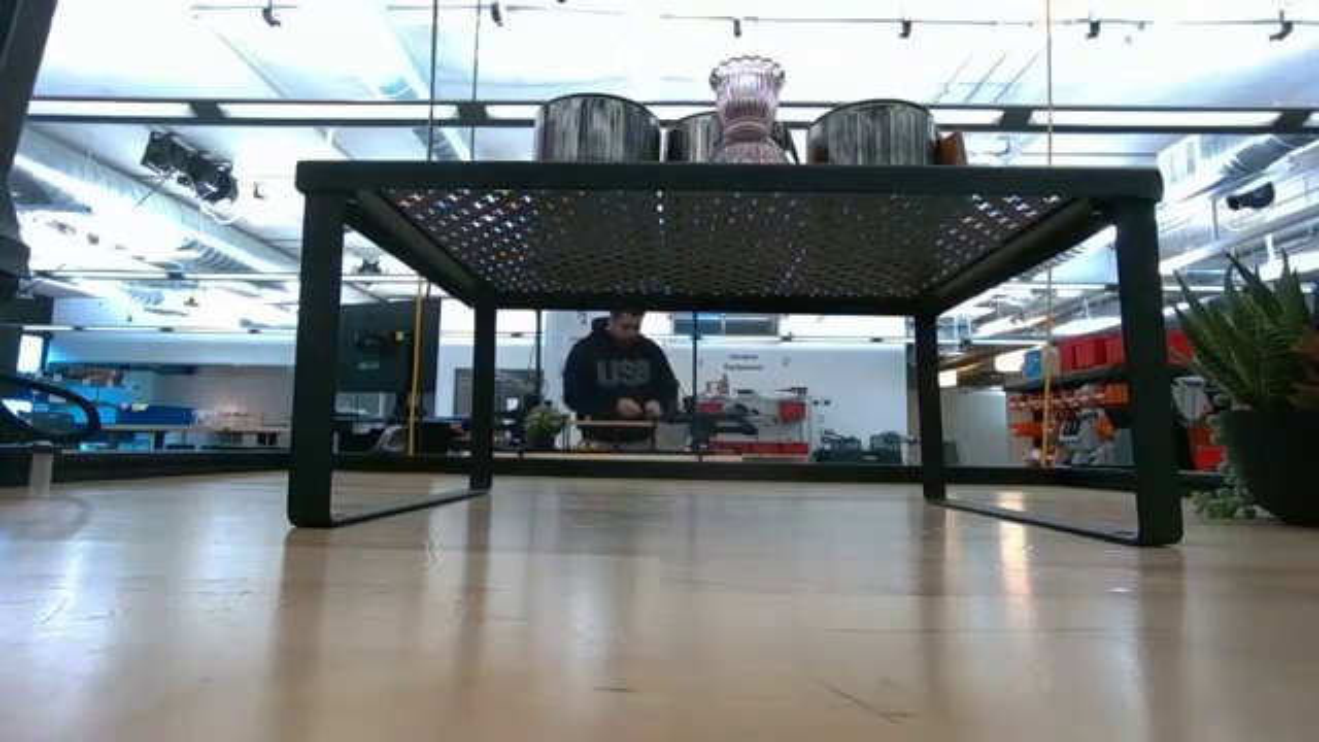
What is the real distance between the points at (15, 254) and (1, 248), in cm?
1.6
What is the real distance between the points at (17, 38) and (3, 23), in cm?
0.9
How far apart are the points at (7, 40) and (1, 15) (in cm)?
1.4
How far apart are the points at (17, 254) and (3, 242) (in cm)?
1.8
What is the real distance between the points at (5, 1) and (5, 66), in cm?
3.8
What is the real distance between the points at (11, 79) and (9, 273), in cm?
11.6
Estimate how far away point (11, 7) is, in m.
0.396
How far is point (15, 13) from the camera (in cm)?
39.7
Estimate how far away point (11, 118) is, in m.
0.410
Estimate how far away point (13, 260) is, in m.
0.415
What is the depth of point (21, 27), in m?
0.403
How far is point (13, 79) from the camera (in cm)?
40.5
